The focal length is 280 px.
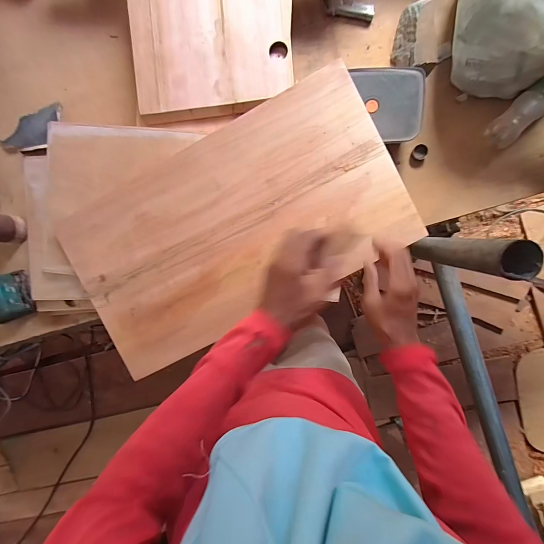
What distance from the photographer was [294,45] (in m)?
0.59

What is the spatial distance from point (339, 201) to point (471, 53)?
1.141 ft

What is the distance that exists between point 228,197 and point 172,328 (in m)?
0.27

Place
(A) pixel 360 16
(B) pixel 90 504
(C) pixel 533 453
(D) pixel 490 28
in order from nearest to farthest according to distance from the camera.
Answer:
(B) pixel 90 504, (D) pixel 490 28, (A) pixel 360 16, (C) pixel 533 453

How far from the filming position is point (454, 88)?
1.885 ft

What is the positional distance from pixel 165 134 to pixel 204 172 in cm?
11.0

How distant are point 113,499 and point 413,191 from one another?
67.7 centimetres

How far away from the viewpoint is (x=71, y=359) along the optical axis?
157.6 centimetres

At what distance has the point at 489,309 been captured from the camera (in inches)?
52.16

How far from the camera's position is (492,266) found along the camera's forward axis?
0.34 metres

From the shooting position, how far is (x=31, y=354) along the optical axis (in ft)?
5.25

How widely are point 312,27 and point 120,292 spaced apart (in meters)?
0.67

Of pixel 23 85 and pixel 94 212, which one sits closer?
pixel 94 212

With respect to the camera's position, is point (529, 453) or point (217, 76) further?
point (529, 453)

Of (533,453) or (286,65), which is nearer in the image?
(286,65)

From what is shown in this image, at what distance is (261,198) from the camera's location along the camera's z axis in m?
0.52

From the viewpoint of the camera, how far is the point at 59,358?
158.2 cm

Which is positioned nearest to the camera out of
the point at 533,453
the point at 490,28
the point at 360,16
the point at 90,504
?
the point at 90,504

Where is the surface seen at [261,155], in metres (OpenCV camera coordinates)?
(-0.019, -0.211, 0.511)

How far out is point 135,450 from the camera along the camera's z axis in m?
0.28

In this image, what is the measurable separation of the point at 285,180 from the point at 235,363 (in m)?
0.34

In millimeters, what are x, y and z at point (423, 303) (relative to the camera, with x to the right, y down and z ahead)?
(704, 144, 1313)

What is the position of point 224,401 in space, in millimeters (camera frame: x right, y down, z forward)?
(-56, 153, 335)
